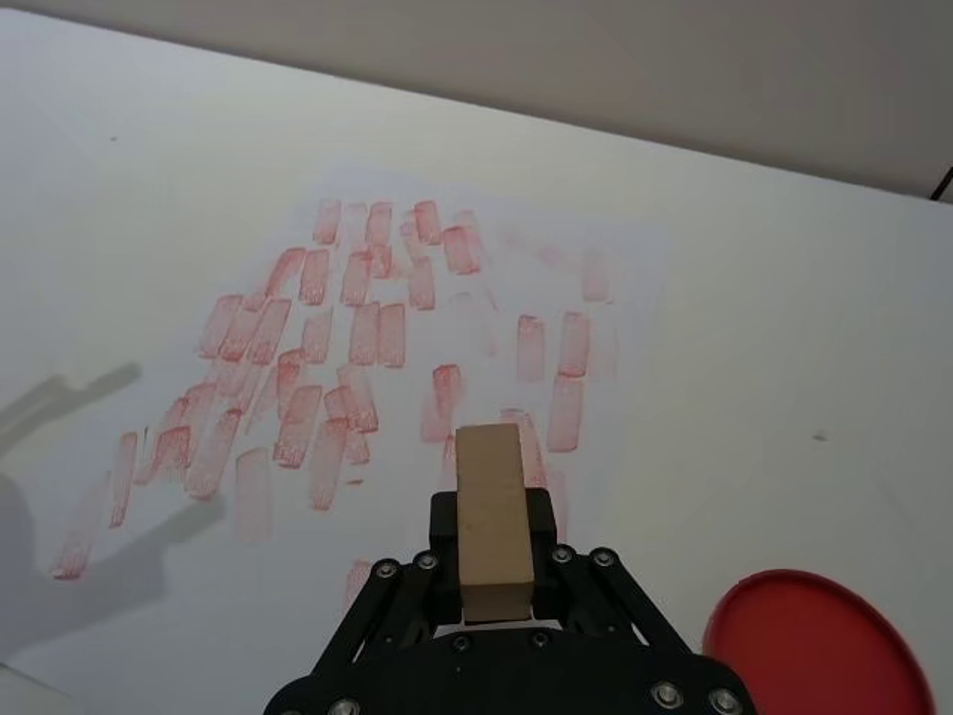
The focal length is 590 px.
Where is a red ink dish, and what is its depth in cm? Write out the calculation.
Location: (836, 656)
Opposite edges: (703, 642), (904, 642)
Size in the image = 904 − 703 = 201 px
Physical size ≈ 6.3 cm
Distance from the camera = focal length × physical size ÷ size in the image = 590 × 6.3 ÷ 201 = 18.5 cm
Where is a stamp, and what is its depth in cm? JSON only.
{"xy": [495, 519], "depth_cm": 15.2}
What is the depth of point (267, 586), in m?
0.20
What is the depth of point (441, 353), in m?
0.27
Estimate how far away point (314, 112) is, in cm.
39.1
